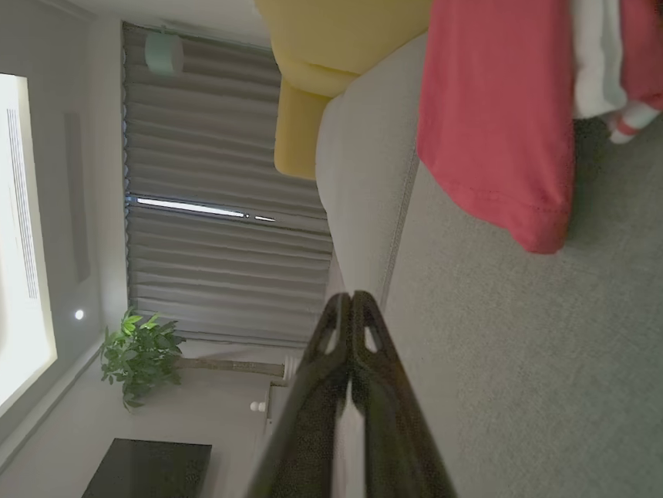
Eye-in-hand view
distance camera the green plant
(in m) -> 3.20
